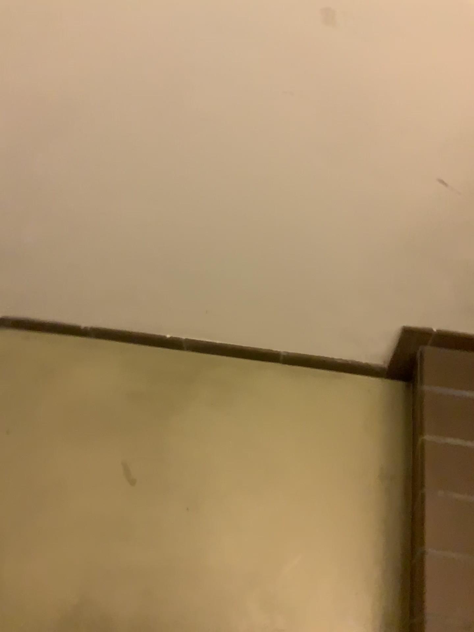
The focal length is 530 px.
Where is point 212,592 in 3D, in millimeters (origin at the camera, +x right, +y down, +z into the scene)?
(-49, 582, 1091)

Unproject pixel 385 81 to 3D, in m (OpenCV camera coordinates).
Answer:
(0.19, -0.29, 0.67)

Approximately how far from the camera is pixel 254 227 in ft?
3.11

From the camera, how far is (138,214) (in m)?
0.97

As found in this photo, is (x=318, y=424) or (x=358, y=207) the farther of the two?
(x=318, y=424)

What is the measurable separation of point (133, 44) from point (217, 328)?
0.72 meters

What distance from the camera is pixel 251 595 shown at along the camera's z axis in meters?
1.08

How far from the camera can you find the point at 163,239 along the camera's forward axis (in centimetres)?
102

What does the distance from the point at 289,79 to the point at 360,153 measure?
0.51ft

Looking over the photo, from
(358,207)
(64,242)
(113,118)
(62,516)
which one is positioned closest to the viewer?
(113,118)

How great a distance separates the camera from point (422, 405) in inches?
43.0

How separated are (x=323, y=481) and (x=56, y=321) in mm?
784

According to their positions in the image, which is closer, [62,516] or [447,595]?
[447,595]

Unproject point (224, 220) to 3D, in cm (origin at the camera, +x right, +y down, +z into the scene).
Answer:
(-2, -16, 94)

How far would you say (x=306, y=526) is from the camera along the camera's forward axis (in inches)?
45.2

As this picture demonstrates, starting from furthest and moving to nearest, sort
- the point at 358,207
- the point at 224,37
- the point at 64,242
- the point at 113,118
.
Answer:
the point at 64,242, the point at 358,207, the point at 113,118, the point at 224,37

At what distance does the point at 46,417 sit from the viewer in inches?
51.9

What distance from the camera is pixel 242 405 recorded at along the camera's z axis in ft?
4.30

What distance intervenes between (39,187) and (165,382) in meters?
0.59

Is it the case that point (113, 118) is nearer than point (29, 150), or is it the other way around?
point (113, 118)

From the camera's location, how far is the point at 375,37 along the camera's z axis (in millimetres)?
624

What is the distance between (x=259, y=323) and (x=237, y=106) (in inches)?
23.3

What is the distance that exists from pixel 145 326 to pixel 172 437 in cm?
28
